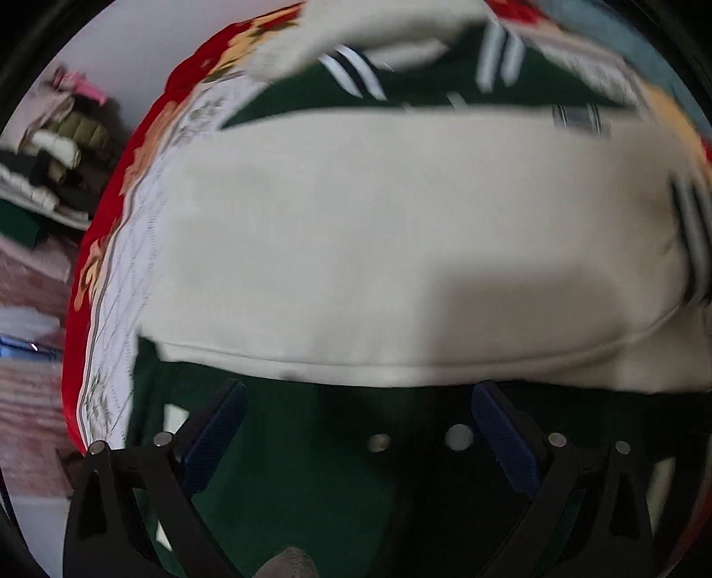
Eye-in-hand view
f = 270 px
Estimate depth: the green jacket @ (311, 466).
A. 4.8 inches
B. 1.8 inches
C. 1.1 inches
D. 3.0 inches
Answer:
A
how far the cream sleeve @ (400, 240) from point (229, 298)
A. 2.7 inches
B. 4.7 inches
Answer:
B
The cream sleeve @ (400, 240) — depth?
A. 3.4 inches
B. 9.0 inches
C. 2.1 inches
D. 5.6 inches
Answer:
D
Please tell me the depth of point (229, 298) as seen from the camera.
A. 1.5 inches
B. 14.3 inches
C. 3.2 inches
D. 6.7 inches
Answer:
D
From where this photo was taken, how far away is point (285, 341)?
A. 6.0 inches
B. 1.4 inches
C. 2.9 inches
Answer:
A
Work out how far point (436, 405) is from the camera's viewpoint.
A. 4.6 inches
B. 2.4 inches
Answer:
A
Find the real distance, not the image one, between point (436, 405) and the green jacket @ (311, 466).
A. 2.1 inches
B. 4.1 inches
C. 5.7 inches
D. 2.9 inches
Answer:
D
How far into the scene is point (414, 167), counting from the camera?
A. 10.0 inches
B. 3.4 inches
C. 16.9 inches
D. 5.9 inches
Answer:
D
